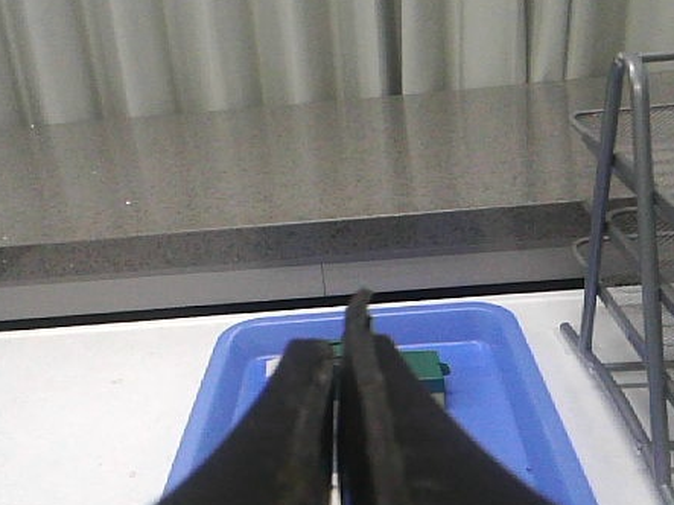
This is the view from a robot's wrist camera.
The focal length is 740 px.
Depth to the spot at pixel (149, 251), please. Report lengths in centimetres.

75.2

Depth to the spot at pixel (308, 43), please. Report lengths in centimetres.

119.7

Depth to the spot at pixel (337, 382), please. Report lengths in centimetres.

11.6

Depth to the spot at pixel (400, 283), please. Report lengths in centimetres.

76.3

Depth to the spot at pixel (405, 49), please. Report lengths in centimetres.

120.4

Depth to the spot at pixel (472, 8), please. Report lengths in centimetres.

117.5

